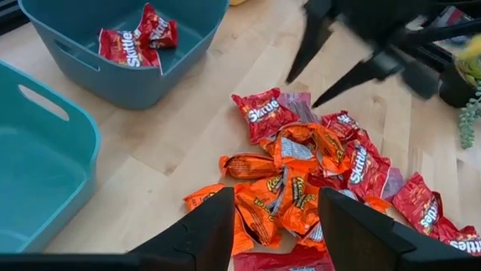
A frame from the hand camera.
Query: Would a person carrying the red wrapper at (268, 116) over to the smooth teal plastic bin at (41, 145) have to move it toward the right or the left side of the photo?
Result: left
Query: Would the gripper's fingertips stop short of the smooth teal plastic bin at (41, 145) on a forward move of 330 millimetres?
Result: nope
